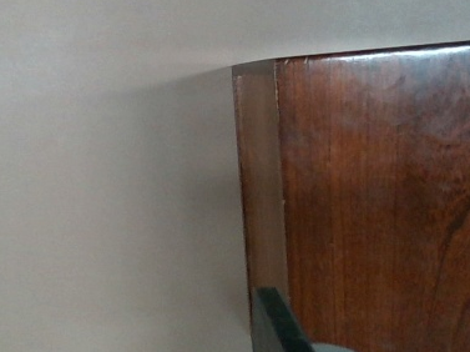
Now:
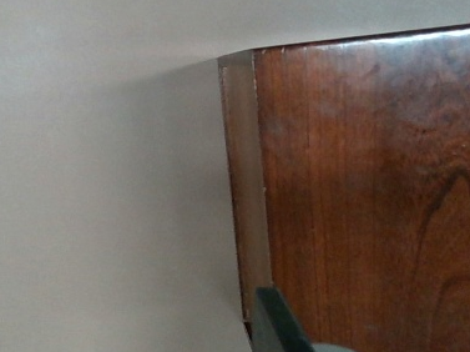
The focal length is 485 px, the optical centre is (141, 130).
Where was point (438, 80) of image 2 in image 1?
[463, 95]
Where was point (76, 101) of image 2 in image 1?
[87, 106]
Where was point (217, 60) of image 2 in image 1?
[231, 69]
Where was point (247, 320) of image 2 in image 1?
[253, 329]
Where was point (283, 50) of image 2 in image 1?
[306, 61]
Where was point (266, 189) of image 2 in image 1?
[285, 201]
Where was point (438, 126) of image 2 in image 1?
[462, 142]
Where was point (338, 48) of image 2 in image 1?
[362, 59]
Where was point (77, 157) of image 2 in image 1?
[87, 163]
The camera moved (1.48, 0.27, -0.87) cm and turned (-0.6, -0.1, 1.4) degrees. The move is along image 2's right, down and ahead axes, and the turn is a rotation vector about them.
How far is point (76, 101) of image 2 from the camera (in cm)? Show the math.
In image 1: (87, 106)
Lens distortion: small
With the camera's turn undone = (87, 106) rotated by (0.6, 0.1, -1.4) degrees = (87, 102)
Shift in x = 87 - 76 = 11 px
Pixels from centre = 87 - 141 = -54 px
Depth = (focal length * move right - pixels from centre * move ahead) / shift = (485 * 1.48 - (-54) * (-0.87)) / 11 = (717.8 - 46.98) / 11 = 670.82 / 11 = 61.0 cm
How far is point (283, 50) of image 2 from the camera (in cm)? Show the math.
In image 1: (306, 61)
Lens distortion: small
With the camera's turn undone = (306, 61) rotated by (0.6, 0.1, -1.4) degrees = (305, 52)
Shift in x = 305 - 283 = 22 px
Pixels from centre = 305 - 141 = 164 px
Depth = (focal length * move right - pixels from centre * move ahead) / shift = (485 * 1.48 - 164 * (-0.87)) / 22 = (717.8 - (-142.68)) / 22 = 860.48 / 22 = 39.1 cm
